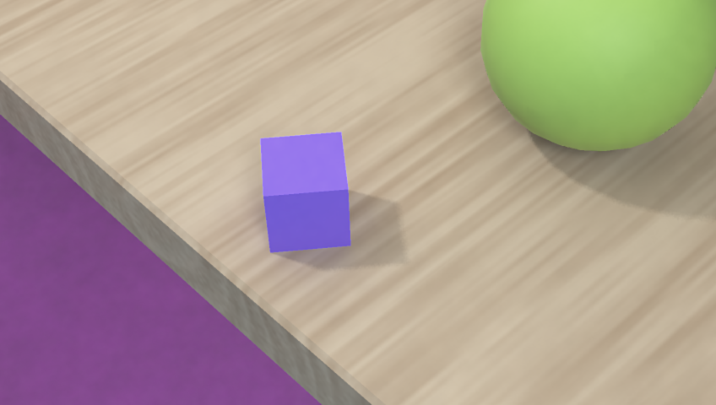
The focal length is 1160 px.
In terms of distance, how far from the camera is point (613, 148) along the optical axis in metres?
0.391

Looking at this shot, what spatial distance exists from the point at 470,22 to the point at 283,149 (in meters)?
0.124

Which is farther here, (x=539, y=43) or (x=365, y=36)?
(x=365, y=36)

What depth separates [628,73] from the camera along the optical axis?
0.362 m

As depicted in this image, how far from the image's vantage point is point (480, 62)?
0.448m

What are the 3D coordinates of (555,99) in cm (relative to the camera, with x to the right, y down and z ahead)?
(6.3, -3.3, 37.3)

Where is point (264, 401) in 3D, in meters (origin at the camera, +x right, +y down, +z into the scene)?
(-0.108, 0.230, 1.348)

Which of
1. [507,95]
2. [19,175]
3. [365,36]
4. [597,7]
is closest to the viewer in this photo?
[597,7]

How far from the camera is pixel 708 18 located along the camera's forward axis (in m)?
0.371

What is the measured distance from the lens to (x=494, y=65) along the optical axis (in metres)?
0.388

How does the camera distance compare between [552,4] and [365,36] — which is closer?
[552,4]

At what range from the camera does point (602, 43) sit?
14.16 inches

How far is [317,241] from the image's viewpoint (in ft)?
1.251

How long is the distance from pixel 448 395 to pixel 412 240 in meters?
0.062

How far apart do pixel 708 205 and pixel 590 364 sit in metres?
0.081

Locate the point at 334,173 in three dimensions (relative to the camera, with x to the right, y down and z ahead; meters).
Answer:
(-0.007, -0.009, 0.370)

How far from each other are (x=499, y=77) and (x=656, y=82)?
52mm

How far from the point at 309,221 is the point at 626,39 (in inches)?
4.50

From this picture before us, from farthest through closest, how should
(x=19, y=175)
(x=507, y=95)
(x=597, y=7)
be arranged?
(x=19, y=175)
(x=507, y=95)
(x=597, y=7)

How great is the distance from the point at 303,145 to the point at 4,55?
0.493 ft

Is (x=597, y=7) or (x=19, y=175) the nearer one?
(x=597, y=7)

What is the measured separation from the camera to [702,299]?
365mm

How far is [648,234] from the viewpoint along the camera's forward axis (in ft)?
1.261
